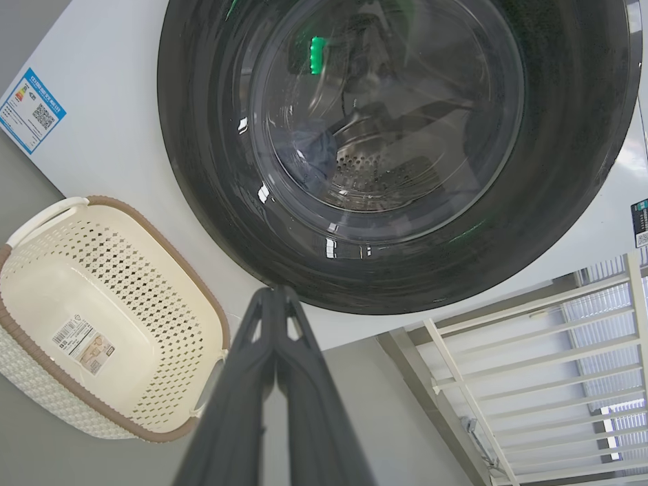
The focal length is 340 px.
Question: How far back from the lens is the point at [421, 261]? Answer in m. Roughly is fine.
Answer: Approx. 0.44 meters

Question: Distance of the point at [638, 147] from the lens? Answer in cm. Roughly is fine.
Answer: Approx. 37 centimeters

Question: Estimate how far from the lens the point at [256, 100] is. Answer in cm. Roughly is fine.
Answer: Approx. 39 centimeters

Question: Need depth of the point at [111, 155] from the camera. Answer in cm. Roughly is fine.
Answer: Approx. 42 centimeters

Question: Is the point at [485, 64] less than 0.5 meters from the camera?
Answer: Yes

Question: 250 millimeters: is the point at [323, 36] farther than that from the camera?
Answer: Yes

